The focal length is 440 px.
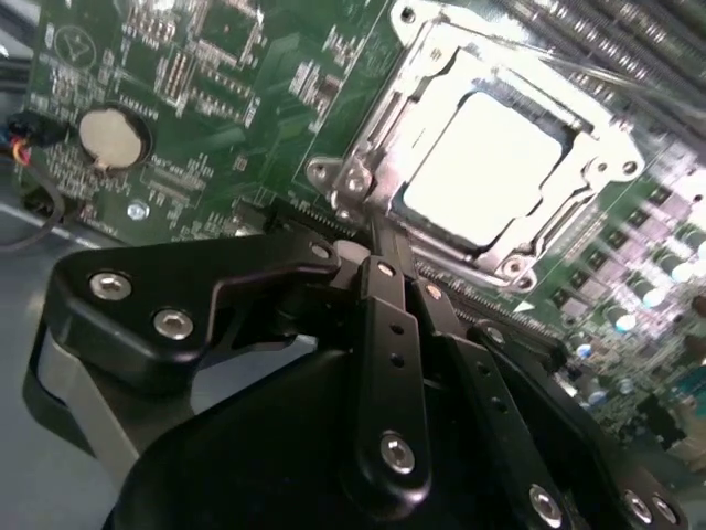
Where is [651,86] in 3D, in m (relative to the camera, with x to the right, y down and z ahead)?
(0.097, -0.057, 0.140)

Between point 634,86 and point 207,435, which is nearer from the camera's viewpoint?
point 207,435

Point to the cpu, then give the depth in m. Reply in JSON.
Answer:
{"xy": [488, 167], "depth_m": 0.148}

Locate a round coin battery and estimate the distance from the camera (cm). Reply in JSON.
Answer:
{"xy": [115, 134], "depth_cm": 14.4}

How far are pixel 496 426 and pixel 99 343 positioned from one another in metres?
0.067

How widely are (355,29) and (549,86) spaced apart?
2.56 inches

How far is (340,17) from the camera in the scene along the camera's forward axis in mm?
132

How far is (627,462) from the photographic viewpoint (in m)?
0.088

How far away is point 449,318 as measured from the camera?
0.383ft

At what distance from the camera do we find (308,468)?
63 mm

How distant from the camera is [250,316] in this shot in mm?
103

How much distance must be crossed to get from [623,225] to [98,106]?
0.195 m

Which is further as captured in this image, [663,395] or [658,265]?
[663,395]

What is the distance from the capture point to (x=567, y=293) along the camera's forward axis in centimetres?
18.0

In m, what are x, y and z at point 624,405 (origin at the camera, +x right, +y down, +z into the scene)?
(0.139, 0.073, 0.219)

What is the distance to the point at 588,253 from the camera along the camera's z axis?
174 mm

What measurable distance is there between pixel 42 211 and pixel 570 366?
21.7 centimetres

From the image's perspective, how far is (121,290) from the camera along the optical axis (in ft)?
0.234

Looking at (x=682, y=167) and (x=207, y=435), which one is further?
(x=682, y=167)
